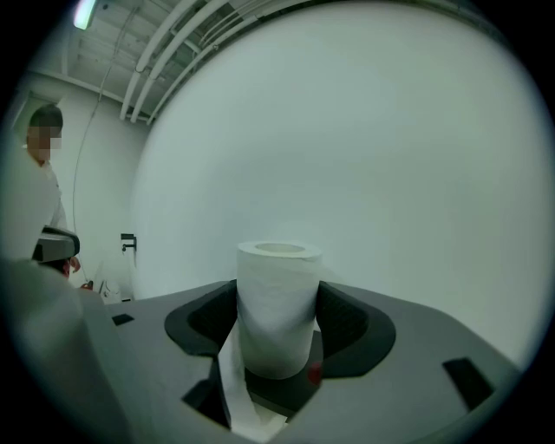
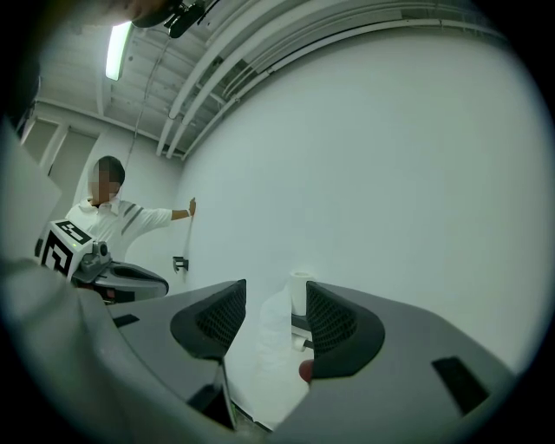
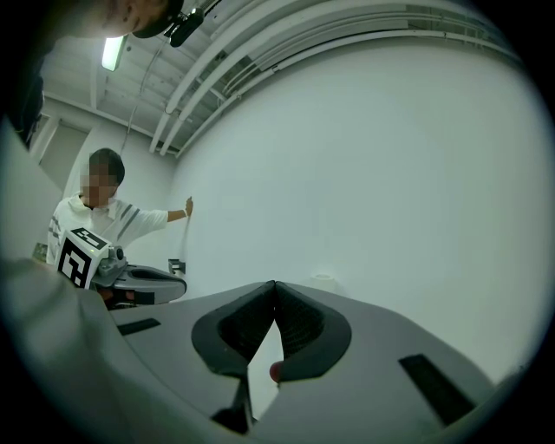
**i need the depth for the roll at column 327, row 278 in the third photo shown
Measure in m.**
0.332m

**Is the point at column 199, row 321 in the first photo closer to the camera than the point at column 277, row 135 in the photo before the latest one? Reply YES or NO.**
YES

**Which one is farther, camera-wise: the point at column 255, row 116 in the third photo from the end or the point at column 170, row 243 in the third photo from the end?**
the point at column 170, row 243 in the third photo from the end

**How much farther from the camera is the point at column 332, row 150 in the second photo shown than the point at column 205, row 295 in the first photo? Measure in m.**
0.317m

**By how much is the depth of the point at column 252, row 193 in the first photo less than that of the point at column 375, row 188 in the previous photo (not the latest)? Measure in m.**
0.128m

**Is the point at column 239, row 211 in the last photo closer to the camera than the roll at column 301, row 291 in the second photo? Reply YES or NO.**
NO

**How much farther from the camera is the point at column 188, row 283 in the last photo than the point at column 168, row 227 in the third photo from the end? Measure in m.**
0.562m

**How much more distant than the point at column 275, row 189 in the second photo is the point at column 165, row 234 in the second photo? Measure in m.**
1.118m

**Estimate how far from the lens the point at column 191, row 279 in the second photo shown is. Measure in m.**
0.852m

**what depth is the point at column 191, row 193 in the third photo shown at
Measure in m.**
1.042m

